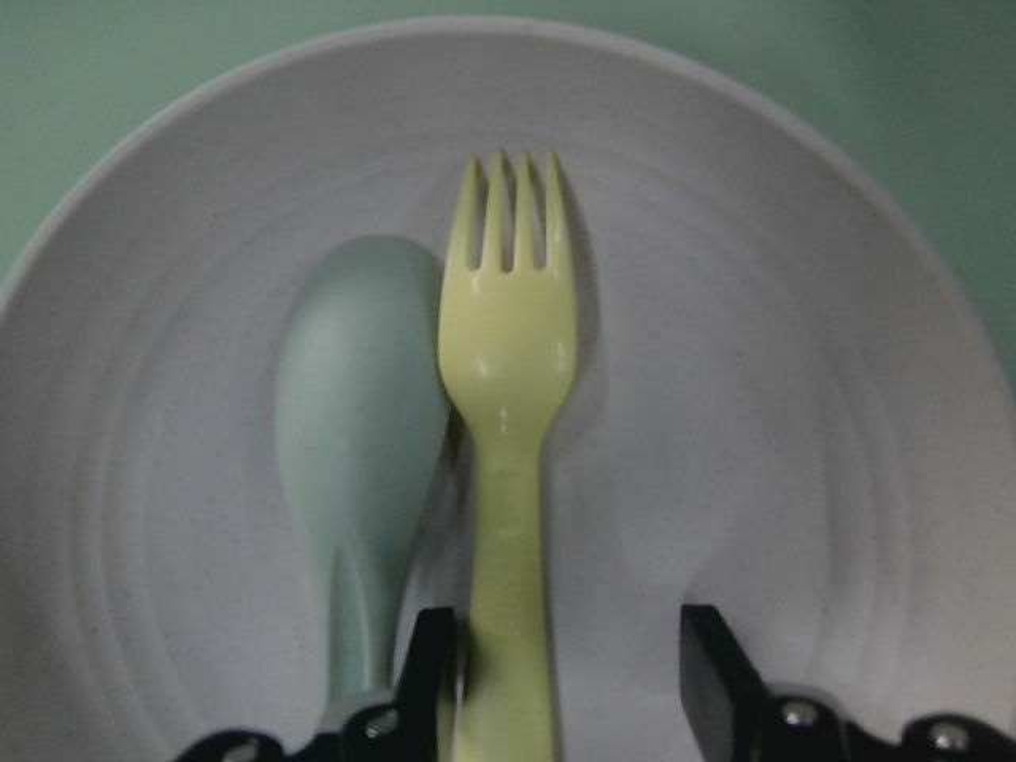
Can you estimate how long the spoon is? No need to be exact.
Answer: 84mm.
